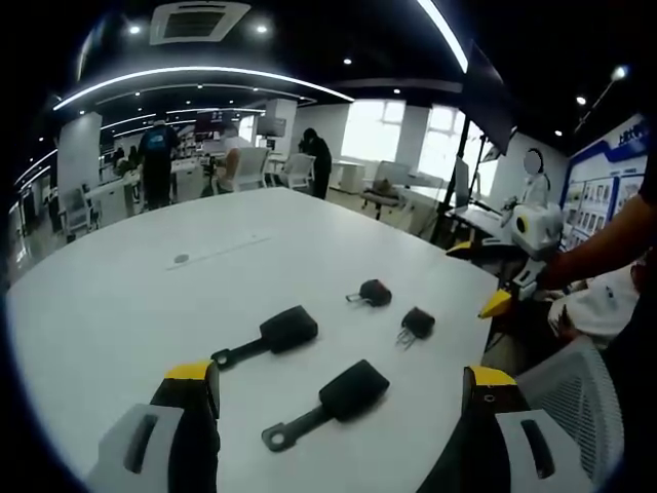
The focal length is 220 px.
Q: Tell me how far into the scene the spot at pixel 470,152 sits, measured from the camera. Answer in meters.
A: 3.413 m from the camera.
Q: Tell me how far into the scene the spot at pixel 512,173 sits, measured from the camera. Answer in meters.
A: It's roughly 2.970 m from the lens.
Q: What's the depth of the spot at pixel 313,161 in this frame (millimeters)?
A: Roughly 3368 mm from the viewpoint.
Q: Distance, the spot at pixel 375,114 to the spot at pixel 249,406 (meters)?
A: Roughly 5.998 m.
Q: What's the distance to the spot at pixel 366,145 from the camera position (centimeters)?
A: Roughly 497.1 cm.
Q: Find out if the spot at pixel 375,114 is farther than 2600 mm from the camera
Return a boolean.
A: true
